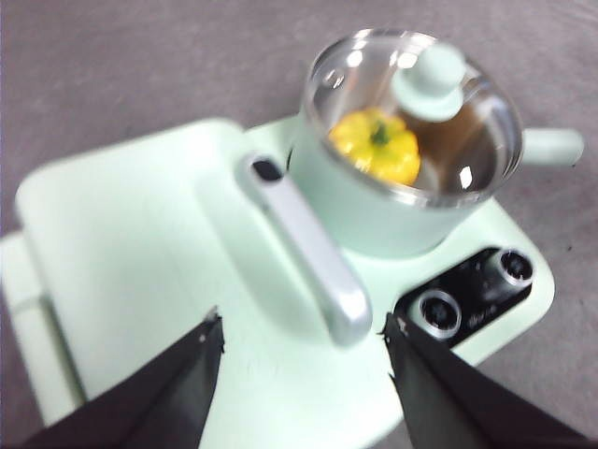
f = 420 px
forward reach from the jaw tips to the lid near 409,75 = 19 centimetres
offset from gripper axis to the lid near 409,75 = right by 7 centimetres, up by 7 centimetres
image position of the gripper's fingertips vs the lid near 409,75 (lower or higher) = lower
